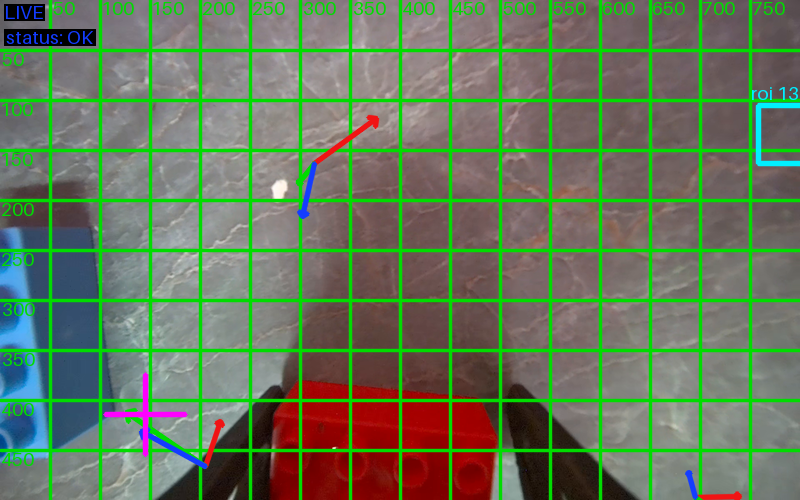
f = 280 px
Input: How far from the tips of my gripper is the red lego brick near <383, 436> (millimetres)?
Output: 21 mm
